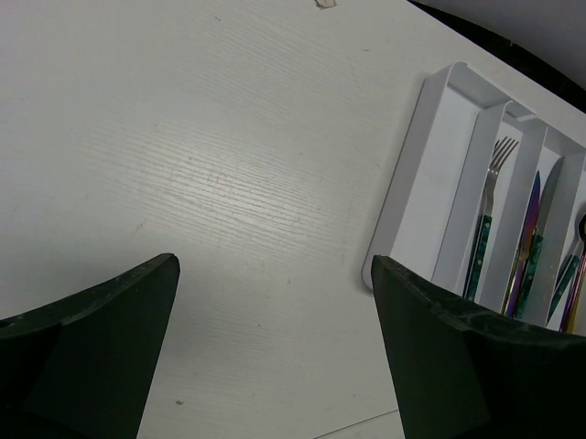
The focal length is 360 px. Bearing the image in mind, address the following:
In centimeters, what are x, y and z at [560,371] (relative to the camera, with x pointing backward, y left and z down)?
(-4.9, -3.8, 2.1)

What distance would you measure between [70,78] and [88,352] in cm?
30.2

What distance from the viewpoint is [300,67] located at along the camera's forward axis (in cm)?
37.4

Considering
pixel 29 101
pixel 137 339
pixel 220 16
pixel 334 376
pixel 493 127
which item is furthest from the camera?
pixel 493 127

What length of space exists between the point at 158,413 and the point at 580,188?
2.012 ft

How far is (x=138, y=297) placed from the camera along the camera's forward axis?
11.3cm

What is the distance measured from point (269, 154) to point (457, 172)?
0.24 m

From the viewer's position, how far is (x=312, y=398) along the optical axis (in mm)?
377

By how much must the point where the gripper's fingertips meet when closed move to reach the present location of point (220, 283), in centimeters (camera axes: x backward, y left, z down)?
(-19.7, 5.8, 4.2)

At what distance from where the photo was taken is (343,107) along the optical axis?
390mm

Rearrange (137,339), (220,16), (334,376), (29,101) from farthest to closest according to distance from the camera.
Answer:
1. (334,376)
2. (220,16)
3. (29,101)
4. (137,339)

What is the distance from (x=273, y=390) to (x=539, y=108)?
50.2 cm

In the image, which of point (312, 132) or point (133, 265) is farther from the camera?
point (312, 132)

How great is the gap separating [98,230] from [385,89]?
33.3 cm

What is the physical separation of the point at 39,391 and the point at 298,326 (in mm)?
318

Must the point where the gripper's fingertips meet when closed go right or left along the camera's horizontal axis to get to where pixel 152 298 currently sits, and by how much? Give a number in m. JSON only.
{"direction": "left", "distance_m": 0.041}

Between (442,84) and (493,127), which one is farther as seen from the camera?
(493,127)

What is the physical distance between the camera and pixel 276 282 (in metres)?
0.36

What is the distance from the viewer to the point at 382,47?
0.41m

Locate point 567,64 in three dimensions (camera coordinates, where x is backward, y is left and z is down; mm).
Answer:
(-469, -370, -209)

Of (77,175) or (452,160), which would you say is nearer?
(77,175)

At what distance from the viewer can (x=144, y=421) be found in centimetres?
32.4

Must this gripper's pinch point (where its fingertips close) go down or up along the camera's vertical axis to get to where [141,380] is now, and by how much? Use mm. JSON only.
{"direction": "down", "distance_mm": 34}

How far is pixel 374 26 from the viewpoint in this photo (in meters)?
0.40

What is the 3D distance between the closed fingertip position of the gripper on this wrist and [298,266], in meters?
0.23

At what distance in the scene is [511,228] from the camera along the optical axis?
44.0cm

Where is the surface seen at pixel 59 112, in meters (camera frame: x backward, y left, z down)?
(-0.302, 0.193, -0.094)
